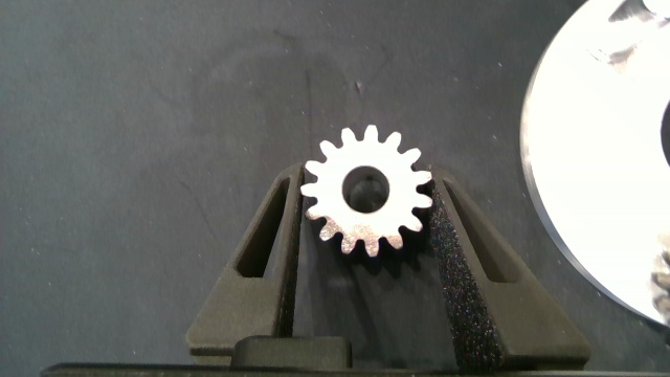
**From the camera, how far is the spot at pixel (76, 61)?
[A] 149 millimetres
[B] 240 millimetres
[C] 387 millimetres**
A

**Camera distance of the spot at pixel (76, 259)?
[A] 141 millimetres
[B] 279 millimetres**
A

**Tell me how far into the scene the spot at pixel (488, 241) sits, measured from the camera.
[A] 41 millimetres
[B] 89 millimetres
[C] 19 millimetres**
B

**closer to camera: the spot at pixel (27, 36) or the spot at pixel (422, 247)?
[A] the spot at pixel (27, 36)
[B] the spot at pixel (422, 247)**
B

